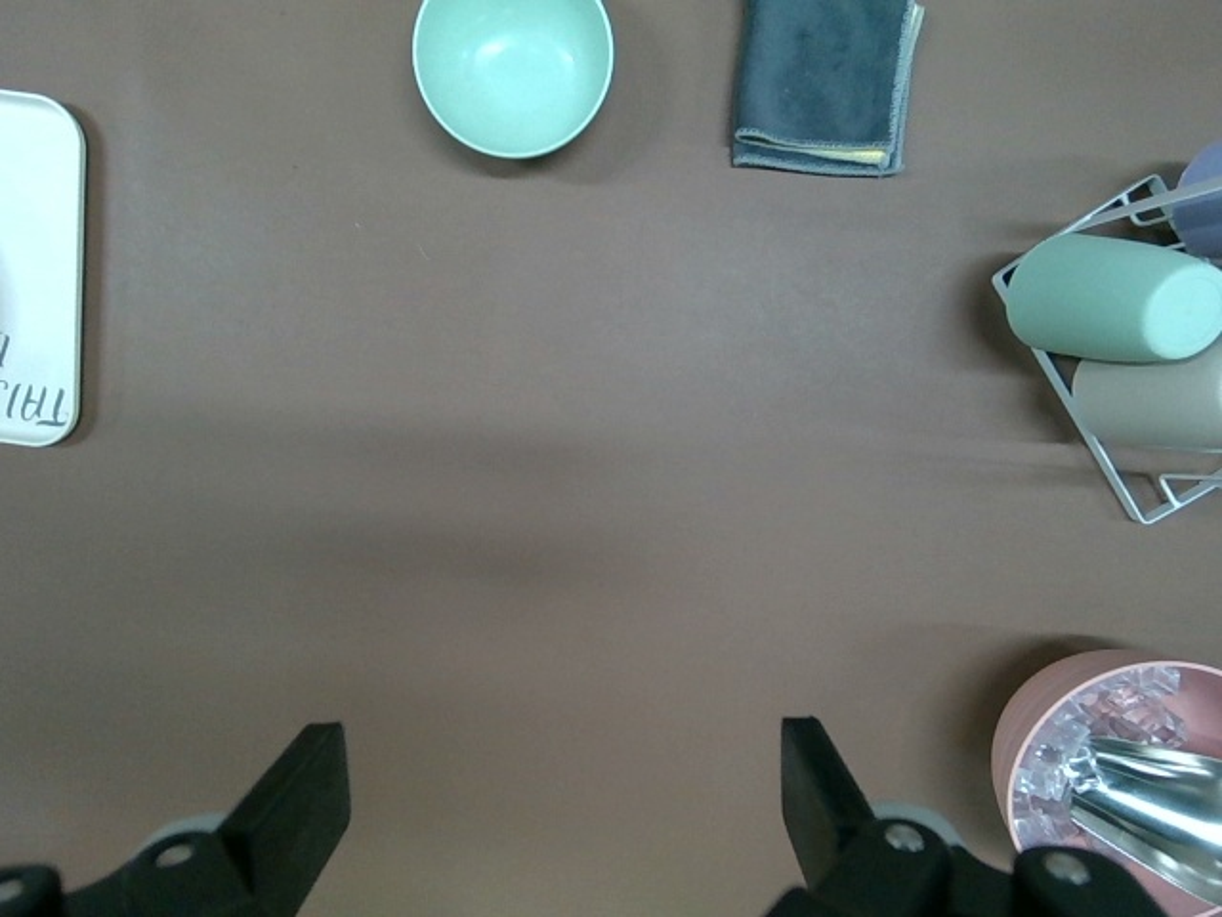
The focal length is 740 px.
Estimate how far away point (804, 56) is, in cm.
52.5
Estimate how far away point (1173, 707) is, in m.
0.553
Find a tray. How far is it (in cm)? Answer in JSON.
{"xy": [41, 134], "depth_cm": 55.8}
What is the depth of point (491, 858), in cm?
63.0
